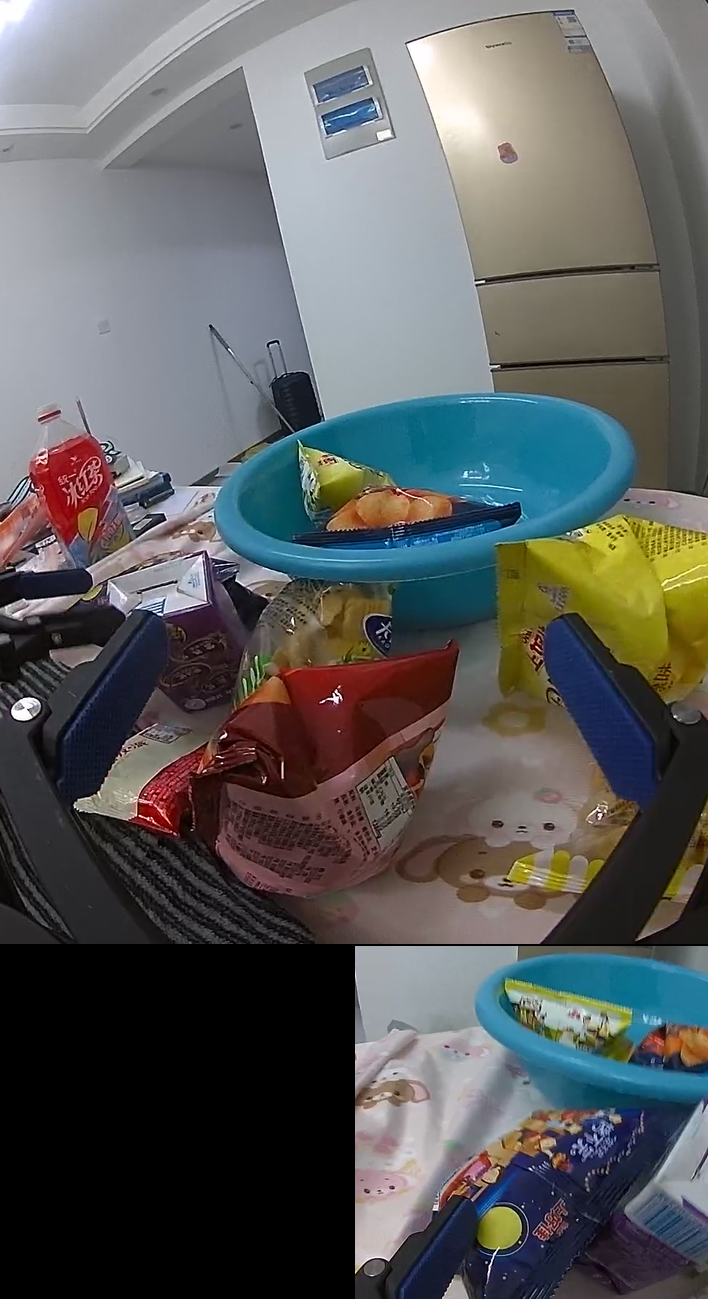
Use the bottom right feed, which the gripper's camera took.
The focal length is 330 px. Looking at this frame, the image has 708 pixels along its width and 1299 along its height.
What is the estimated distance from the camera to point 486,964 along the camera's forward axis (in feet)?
5.098

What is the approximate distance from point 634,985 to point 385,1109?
359mm

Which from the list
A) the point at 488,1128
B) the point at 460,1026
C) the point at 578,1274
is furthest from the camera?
the point at 460,1026

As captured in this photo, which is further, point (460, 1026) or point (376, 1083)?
point (460, 1026)

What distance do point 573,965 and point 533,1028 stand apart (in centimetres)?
16.5

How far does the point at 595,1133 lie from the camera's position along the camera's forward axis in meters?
0.147

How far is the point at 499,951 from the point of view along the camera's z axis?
1512 mm

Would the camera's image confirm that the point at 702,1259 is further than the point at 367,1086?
No

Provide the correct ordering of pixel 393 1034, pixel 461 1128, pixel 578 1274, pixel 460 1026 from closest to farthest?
1. pixel 578 1274
2. pixel 461 1128
3. pixel 393 1034
4. pixel 460 1026

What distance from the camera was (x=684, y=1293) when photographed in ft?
0.542

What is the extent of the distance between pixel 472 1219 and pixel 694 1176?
80 mm

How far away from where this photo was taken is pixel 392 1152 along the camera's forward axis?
25.6cm

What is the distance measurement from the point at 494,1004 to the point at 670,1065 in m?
0.149

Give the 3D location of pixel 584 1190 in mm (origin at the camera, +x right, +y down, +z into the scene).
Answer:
(20, 27, 128)

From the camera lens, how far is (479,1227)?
0.369 feet

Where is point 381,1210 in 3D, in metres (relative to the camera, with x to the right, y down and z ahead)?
(-0.114, 0.064, 0.220)

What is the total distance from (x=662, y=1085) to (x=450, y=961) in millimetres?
1653

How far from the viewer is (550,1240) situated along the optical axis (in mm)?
113

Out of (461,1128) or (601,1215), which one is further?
(461,1128)

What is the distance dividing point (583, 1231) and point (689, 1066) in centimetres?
15.0

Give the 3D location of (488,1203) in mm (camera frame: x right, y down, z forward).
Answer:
(-17, 30, 119)

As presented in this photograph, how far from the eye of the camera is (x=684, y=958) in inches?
48.97

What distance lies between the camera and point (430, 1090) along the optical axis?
12.16 inches
